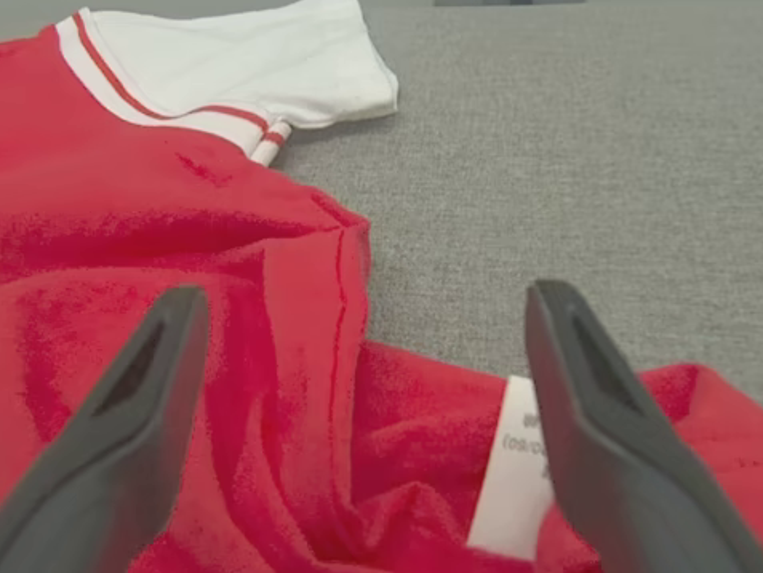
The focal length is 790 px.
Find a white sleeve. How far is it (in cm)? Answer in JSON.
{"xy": [275, 66], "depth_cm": 28.0}
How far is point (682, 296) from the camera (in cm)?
18.8
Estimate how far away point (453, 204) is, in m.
0.23
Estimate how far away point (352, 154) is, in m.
0.25
